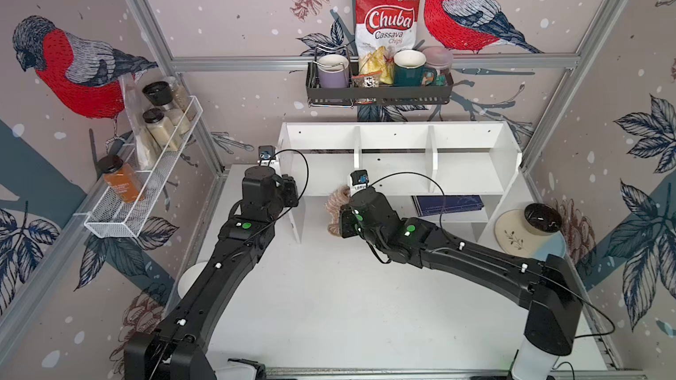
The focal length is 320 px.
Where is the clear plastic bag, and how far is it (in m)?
(145, 157), 0.714 m
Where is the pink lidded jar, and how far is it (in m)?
(439, 59), 0.857 m
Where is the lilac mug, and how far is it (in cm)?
(333, 68), 81.6 cm
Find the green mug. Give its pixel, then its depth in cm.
(410, 68), 81.7 cm
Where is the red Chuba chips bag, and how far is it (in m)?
(390, 21), 0.802 m
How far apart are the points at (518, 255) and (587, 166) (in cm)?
32.9
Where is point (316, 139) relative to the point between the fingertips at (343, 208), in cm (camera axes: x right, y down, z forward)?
-7.5, -18.3, 5.8
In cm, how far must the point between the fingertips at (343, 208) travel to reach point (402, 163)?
21.9
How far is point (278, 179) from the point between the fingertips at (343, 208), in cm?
23.1
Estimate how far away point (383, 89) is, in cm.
88.3
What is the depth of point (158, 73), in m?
0.935
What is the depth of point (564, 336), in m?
0.446
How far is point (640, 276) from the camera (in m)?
0.782
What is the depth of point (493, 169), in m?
0.880
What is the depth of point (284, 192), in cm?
71.8
